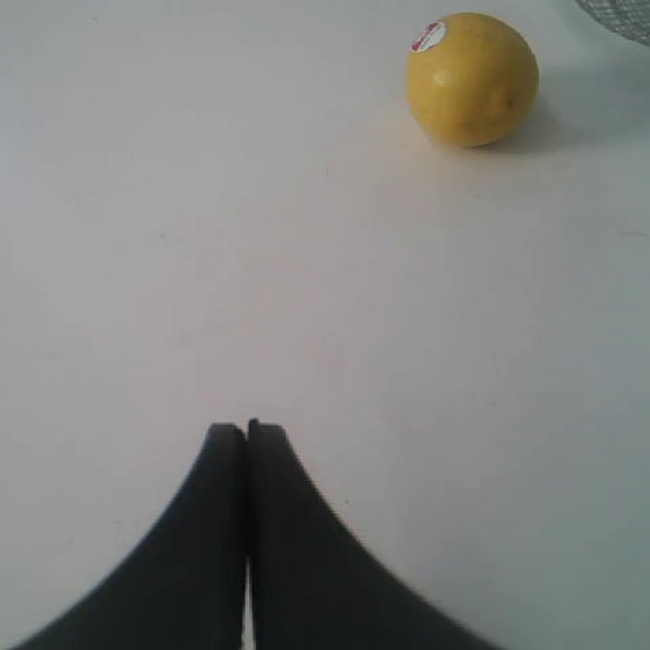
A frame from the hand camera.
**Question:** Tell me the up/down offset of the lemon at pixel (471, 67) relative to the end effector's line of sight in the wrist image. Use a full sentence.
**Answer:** The up/down move of the end effector in its own frame that lines it up with the lemon at pixel (471, 67) is 6.2 centimeters up.

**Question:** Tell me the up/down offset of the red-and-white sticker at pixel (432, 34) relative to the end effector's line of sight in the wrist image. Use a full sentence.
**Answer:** The up/down move of the end effector in its own frame that lines it up with the red-and-white sticker at pixel (432, 34) is 7.5 centimeters up.

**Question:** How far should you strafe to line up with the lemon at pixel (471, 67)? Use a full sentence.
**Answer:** Centering the tool tip on the lemon at pixel (471, 67) calls for a sideways translation of 9.9 centimeters right.

